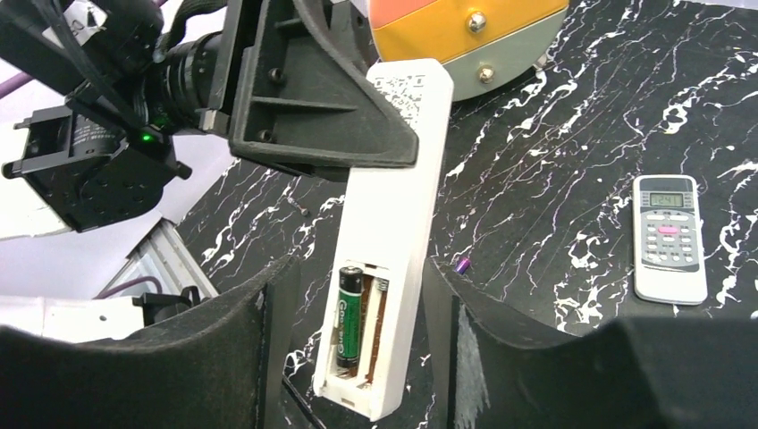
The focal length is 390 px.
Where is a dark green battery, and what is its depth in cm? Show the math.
Pixel: (349, 313)
Edges: (347, 369), (352, 267)
Span in the image = √((352 - 347)² + (369 - 267)²) = 102 px
Actual span ≈ 4.3 cm
Distance from the camera = focal length × actual span / span in the image = 390 × 4.3 / 102 = 16.4 cm
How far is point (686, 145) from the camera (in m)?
0.420
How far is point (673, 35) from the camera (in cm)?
48.7
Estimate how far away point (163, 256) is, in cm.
67.4
